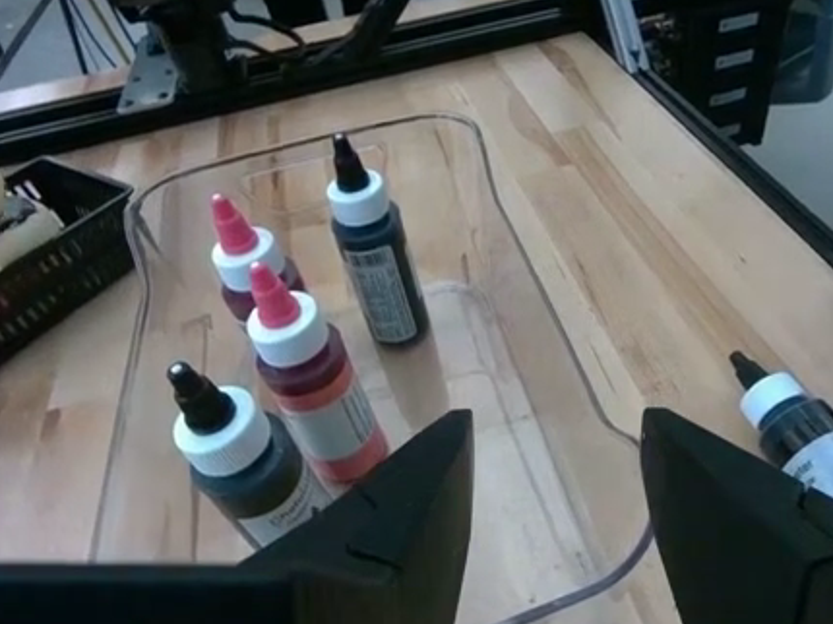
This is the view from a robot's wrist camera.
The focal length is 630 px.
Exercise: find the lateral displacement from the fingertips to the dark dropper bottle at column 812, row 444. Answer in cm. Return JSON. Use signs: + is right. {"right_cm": 11.3}
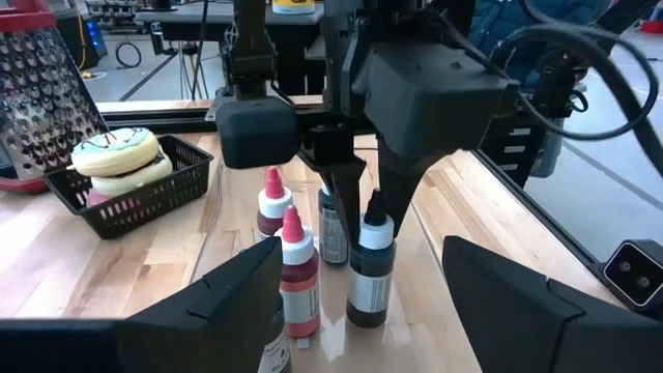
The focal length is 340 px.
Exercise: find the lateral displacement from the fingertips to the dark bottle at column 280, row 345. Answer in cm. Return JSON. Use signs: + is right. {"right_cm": -4.5}
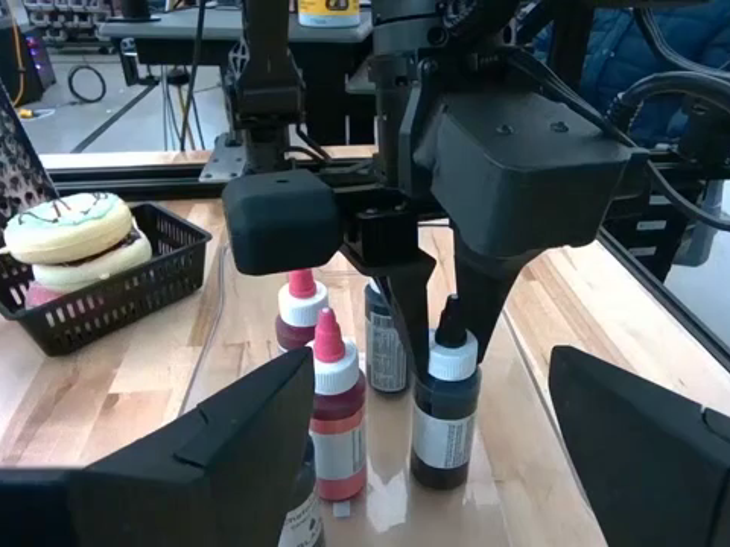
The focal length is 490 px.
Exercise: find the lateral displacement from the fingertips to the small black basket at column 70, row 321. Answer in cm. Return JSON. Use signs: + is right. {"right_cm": -24.6}
